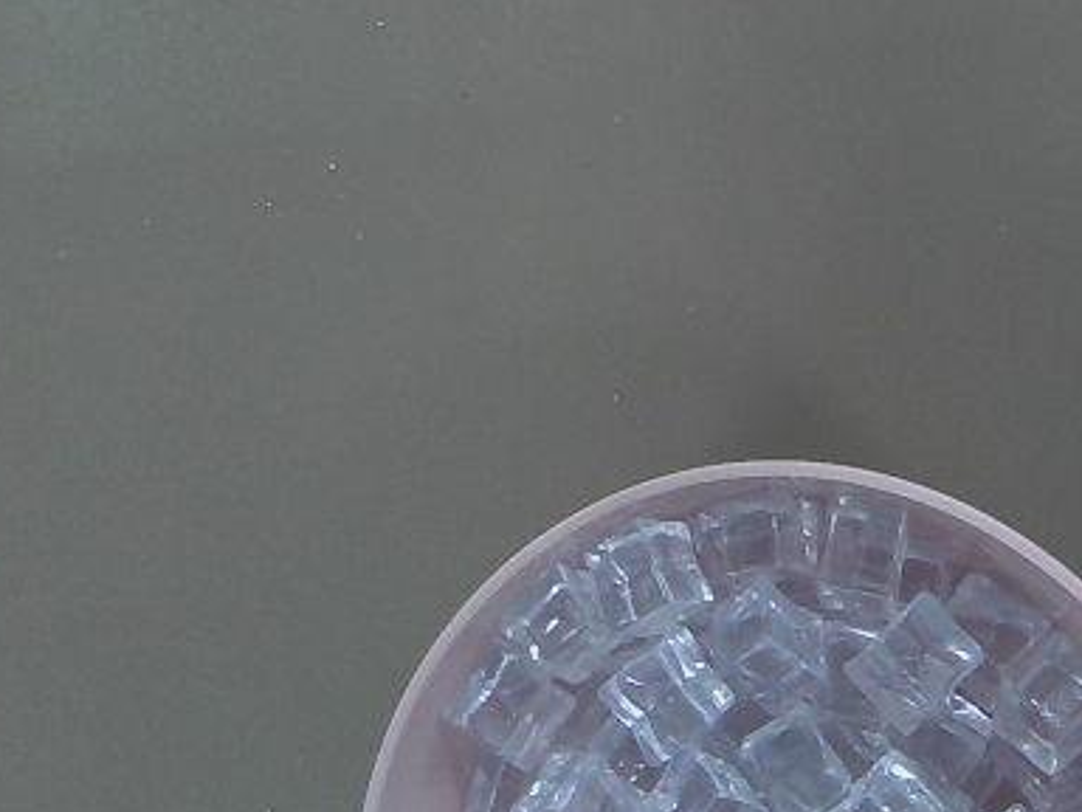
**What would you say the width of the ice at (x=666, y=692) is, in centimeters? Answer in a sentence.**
A grasp on the ice at (x=666, y=692) requires a jaw opening of about 2.6 centimeters.

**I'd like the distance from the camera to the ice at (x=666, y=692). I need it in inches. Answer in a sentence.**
The distance between the lens and the ice at (x=666, y=692) is 12.8 inches.

